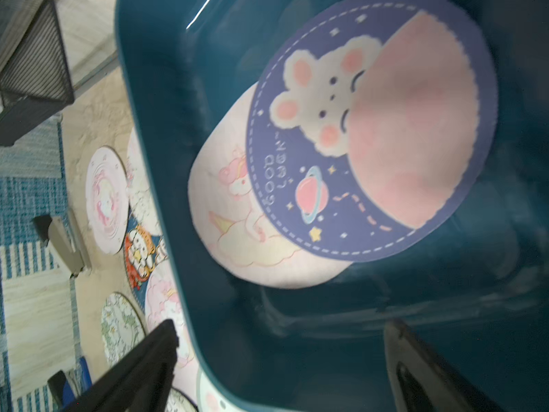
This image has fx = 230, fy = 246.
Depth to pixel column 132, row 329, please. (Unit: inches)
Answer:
16
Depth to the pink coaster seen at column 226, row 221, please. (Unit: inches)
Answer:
9
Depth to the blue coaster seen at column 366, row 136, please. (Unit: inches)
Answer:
6
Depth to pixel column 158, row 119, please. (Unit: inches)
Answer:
9
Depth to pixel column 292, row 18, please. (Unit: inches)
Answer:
8
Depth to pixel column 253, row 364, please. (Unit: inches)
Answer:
7
